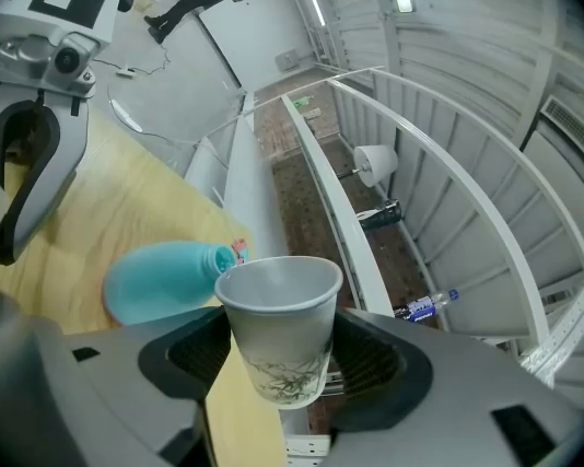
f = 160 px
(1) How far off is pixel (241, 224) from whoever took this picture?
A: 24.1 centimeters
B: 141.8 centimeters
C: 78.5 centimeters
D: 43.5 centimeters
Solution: D: 43.5 centimeters
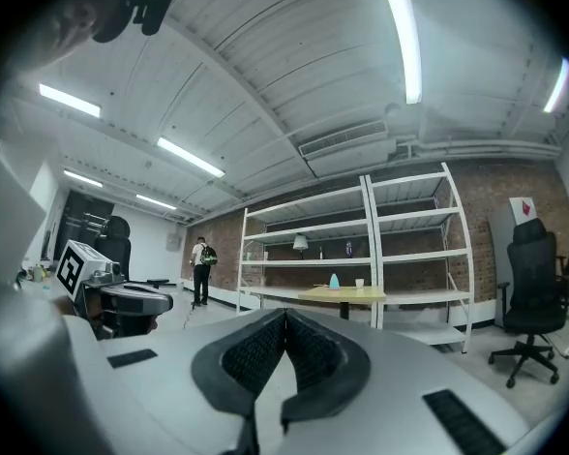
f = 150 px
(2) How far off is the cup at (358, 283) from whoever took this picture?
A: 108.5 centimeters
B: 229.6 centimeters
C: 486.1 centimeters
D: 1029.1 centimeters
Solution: A: 108.5 centimeters
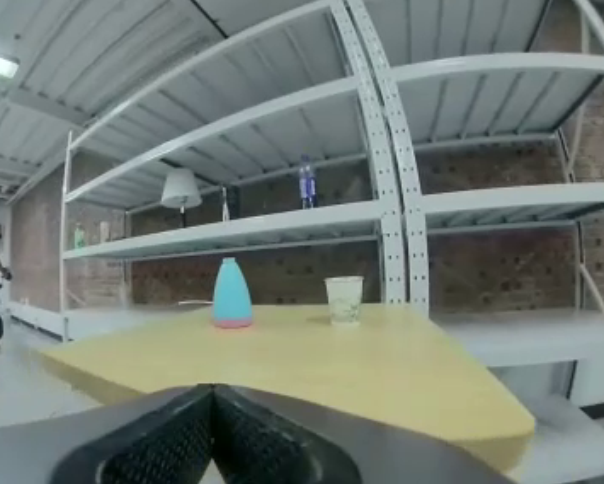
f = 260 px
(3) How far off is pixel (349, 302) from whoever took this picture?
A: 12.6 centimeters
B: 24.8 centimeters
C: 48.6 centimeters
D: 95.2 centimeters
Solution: C: 48.6 centimeters
